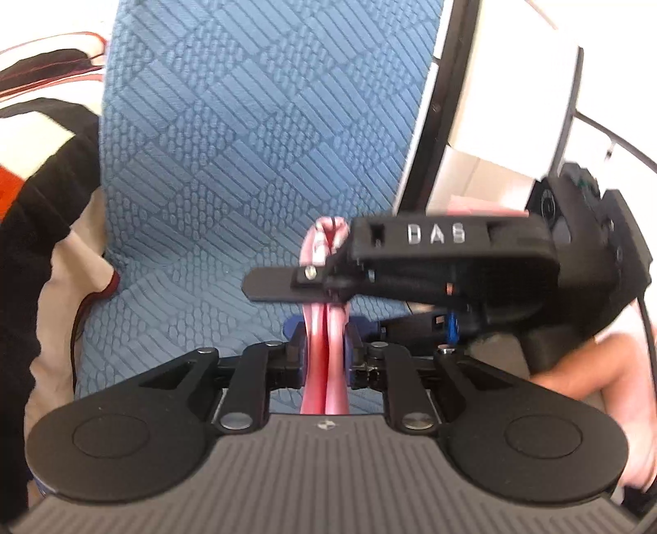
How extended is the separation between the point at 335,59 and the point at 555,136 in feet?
1.438

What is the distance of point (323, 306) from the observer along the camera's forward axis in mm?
148

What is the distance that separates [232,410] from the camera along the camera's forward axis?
0.064 meters

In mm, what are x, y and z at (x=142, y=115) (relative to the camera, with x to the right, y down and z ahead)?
(-179, -150, 245)

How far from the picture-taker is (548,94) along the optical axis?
343mm

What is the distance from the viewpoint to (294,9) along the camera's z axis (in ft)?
0.720

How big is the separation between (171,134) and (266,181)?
0.394 ft

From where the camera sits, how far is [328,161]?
0.336 meters

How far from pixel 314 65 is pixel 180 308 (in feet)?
0.952

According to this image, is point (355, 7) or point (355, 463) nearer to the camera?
point (355, 463)

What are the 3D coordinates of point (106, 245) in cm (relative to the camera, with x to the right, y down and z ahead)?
(-26.4, -2.4, 31.2)

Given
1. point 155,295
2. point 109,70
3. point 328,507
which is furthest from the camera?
point 155,295

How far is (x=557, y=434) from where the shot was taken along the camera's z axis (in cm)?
4.4

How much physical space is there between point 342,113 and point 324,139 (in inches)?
1.41

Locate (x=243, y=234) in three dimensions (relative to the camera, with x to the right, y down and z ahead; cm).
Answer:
(-9.3, -3.6, 36.3)

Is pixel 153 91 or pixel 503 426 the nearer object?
pixel 503 426

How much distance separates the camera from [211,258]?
367 millimetres

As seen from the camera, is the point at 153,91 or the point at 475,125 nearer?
the point at 153,91

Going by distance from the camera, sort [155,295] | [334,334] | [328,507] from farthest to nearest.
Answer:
[155,295] > [334,334] > [328,507]

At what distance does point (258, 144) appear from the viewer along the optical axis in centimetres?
30.5

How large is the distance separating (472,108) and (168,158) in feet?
1.225

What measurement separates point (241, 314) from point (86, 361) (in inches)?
6.93

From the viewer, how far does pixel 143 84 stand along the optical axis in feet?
0.738
